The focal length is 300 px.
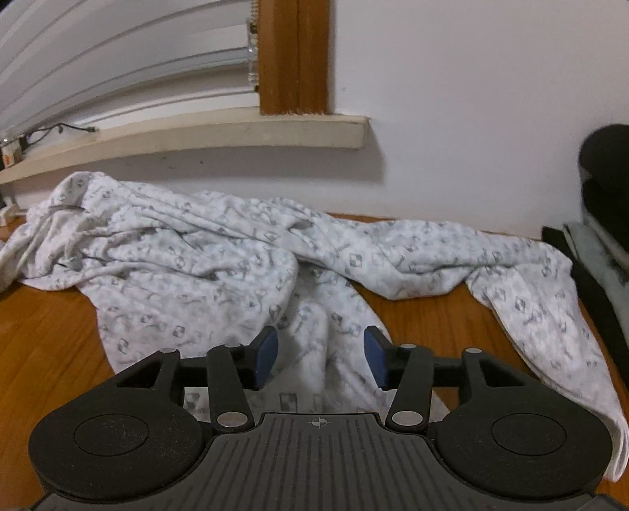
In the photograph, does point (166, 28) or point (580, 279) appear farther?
point (166, 28)

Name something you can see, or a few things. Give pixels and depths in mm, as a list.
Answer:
- pale windowsill (234, 133): 286 mm

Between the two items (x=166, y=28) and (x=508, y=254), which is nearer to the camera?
(x=508, y=254)

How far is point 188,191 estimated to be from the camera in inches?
14.35

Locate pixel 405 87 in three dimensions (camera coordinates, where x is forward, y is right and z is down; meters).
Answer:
(0.258, 0.090, -0.169)

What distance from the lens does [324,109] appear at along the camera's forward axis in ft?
0.894

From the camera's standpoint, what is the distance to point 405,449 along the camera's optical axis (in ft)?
0.155

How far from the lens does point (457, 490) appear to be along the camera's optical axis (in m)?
0.035

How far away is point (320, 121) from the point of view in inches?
10.41

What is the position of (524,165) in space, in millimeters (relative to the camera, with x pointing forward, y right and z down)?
(268, 234, -103)

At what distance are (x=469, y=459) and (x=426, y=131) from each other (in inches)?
11.87

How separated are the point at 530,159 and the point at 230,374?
0.353 metres

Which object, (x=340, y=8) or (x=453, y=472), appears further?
(x=340, y=8)

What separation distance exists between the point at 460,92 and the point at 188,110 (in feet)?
1.033

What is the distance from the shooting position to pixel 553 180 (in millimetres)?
265

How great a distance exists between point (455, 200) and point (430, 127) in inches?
3.45

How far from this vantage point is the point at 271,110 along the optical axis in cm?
28.2

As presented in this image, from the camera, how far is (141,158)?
352 millimetres
